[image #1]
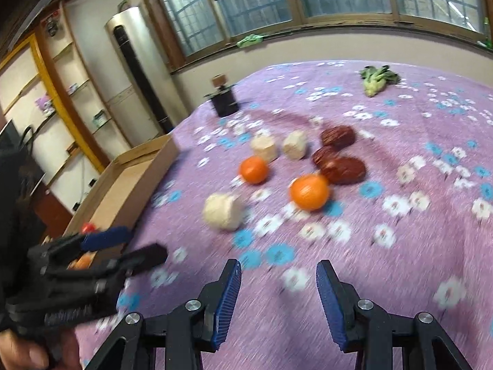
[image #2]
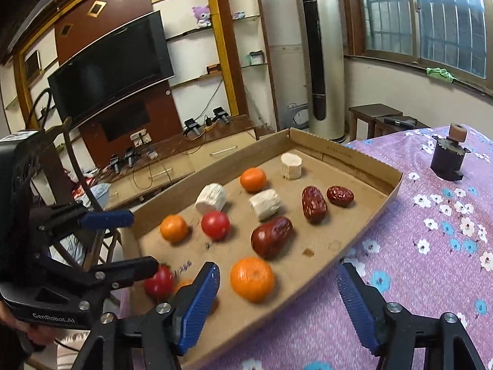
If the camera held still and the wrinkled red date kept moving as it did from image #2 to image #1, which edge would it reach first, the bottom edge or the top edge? the top edge
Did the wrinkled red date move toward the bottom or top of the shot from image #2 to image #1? top
